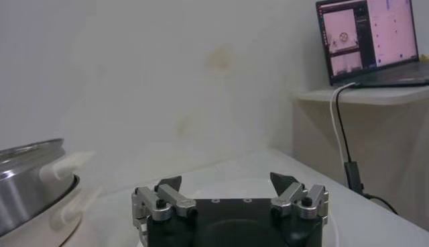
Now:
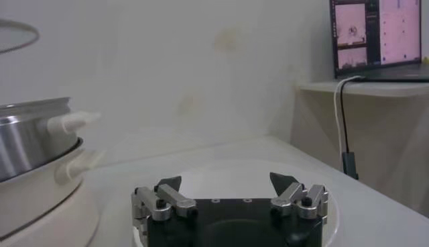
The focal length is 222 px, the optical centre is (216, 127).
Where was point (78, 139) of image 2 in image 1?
[75, 177]
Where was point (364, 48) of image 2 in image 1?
[358, 52]
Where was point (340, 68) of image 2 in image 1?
[335, 74]
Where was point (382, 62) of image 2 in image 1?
[378, 64]
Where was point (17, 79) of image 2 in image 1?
[19, 118]
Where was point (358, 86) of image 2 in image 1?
[353, 95]
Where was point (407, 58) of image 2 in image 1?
[403, 57]
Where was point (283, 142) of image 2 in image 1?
[284, 155]
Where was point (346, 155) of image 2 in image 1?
[348, 165]
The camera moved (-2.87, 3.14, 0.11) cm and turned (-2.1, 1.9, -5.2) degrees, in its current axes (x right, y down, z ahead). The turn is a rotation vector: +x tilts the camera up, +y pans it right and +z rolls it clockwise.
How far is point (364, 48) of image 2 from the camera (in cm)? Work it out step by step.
In image 1: (358, 52)
Lens distortion: small
With the camera's turn undone = (358, 52) rotated by (2.1, -1.9, 5.2) degrees = (356, 57)
Parallax in y = 57 − 48 = 9 px, too small to triangulate
Depth ≈ 71.4 cm
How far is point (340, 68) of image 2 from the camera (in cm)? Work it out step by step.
In image 1: (335, 74)
Lens distortion: small
With the camera's turn undone = (335, 74) rotated by (2.1, -1.9, 5.2) degrees = (331, 77)
Parallax in x = 331 − 340 = -9 px, too small to triangulate
Depth ≈ 69.3 cm
